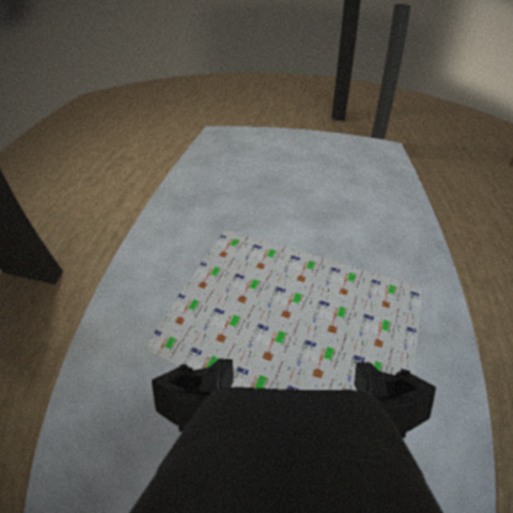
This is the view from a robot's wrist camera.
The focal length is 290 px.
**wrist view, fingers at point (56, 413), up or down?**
Down, in the camera frame.

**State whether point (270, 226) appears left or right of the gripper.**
Looks like left.

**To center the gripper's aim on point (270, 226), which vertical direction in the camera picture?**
Up, in its own frame.

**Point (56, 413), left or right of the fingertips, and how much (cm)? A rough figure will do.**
It comes to 28 cm left.

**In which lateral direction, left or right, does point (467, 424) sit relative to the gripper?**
Should be right.

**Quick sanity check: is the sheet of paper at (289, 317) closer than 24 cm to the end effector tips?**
Yep

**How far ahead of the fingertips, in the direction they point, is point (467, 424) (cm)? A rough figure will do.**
Approximately 9 cm.

